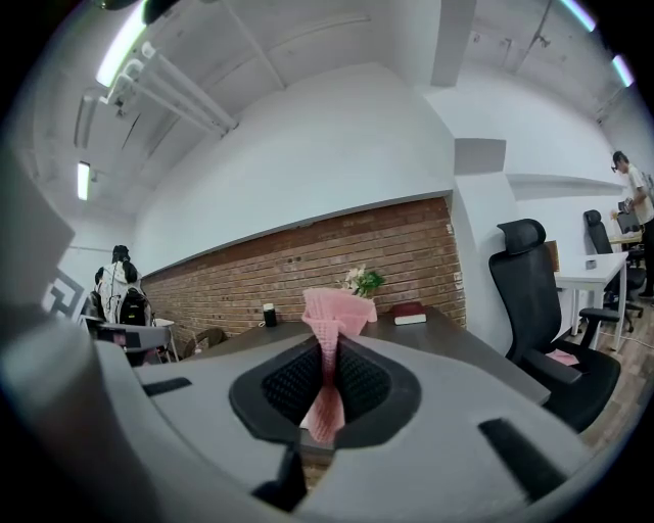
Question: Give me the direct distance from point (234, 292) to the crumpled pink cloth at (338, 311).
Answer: 1448mm

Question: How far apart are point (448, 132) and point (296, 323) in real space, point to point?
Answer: 1488mm

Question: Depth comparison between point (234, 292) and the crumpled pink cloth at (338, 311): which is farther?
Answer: point (234, 292)

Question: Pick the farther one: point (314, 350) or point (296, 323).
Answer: point (296, 323)

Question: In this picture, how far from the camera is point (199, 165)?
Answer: 1364mm

